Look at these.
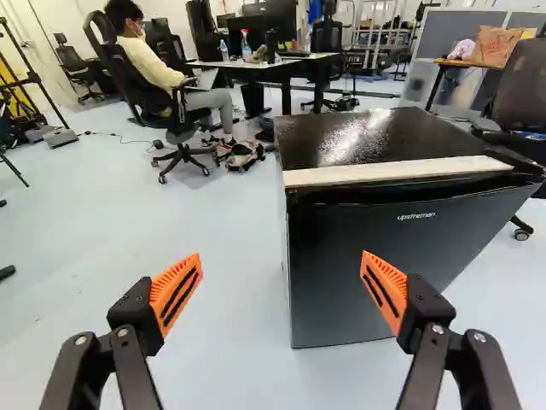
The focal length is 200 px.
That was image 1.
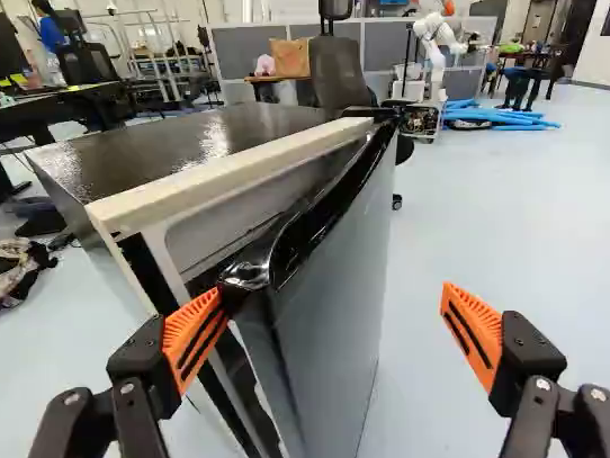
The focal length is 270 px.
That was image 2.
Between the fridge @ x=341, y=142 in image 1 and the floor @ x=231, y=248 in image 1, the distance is 1002 millimeters.
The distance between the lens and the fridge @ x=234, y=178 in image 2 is 299 millimeters.
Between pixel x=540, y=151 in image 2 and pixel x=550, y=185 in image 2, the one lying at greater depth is pixel x=540, y=151 in image 2.
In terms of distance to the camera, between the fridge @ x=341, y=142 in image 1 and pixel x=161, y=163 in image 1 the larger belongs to pixel x=161, y=163 in image 1.
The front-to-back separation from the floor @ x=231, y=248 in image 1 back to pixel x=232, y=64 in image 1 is 524 millimeters.
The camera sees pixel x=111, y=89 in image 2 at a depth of 2199 millimeters.
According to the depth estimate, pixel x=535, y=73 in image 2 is 3273 millimeters from the camera.
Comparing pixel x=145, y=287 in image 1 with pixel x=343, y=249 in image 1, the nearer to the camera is pixel x=145, y=287 in image 1.
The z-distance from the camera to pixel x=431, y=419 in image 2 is 745 millimeters.
